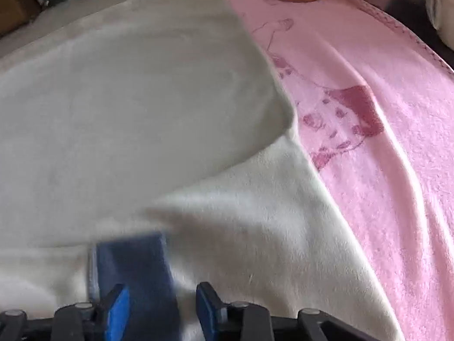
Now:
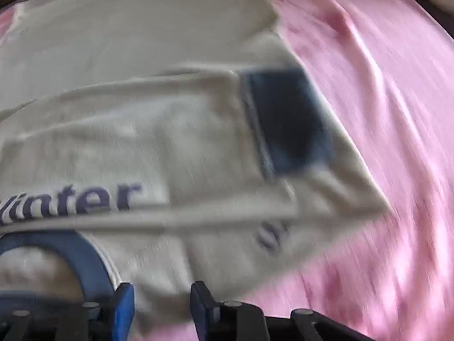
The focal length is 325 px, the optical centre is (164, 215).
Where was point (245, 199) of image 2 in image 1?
out of view
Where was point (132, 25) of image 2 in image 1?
[102, 112]
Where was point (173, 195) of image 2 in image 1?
out of view
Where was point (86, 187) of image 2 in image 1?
out of view
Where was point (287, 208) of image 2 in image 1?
out of view
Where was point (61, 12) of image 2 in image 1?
[23, 84]
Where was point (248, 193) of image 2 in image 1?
out of view
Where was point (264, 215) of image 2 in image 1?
out of view
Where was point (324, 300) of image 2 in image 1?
out of view
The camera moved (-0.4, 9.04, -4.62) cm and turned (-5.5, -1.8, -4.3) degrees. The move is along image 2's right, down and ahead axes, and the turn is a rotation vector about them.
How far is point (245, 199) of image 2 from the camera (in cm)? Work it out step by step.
Match in image 1: out of view, so can't triangulate
Depth by eye ~ 18.5 cm
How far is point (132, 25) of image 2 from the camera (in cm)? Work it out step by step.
Match in image 1: (102, 112)
Lens distortion: too large to triangulate
Depth by eye ~ 32.2 cm
